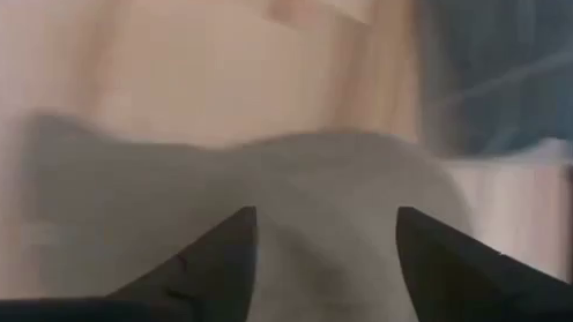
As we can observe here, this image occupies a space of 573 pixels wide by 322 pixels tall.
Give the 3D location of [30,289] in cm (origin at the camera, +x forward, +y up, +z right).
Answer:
(14.9, -5.1, -10.1)

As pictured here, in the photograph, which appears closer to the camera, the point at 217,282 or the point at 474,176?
the point at 217,282

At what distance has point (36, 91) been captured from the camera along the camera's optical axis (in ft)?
0.51

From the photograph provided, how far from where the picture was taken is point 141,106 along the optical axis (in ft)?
0.57

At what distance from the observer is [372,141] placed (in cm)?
21.5

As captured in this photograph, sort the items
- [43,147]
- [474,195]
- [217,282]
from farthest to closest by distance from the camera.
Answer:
[474,195] > [43,147] > [217,282]

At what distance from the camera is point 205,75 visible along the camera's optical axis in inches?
7.44

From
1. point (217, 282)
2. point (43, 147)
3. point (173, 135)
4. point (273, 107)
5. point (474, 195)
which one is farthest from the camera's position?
point (474, 195)

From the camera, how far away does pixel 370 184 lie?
0.18 meters

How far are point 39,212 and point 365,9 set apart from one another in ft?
0.70

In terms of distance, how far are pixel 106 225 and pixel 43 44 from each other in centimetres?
8.1

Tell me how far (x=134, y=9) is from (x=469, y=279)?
17.7 centimetres

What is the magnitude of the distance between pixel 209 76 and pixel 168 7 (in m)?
0.04

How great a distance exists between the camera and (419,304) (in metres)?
0.09

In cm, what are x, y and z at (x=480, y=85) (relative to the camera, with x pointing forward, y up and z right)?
(21.3, 4.4, 11.2)

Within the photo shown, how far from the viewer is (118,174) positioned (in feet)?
0.55

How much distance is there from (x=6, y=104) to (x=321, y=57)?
0.511 ft

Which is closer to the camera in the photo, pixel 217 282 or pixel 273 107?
pixel 217 282

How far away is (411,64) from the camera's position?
0.837 feet

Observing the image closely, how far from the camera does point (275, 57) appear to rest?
0.682 feet

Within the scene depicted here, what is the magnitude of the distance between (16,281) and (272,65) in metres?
0.15

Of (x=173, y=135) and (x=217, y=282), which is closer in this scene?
(x=217, y=282)

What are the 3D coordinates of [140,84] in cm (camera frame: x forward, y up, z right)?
(17.5, 3.5, -6.8)
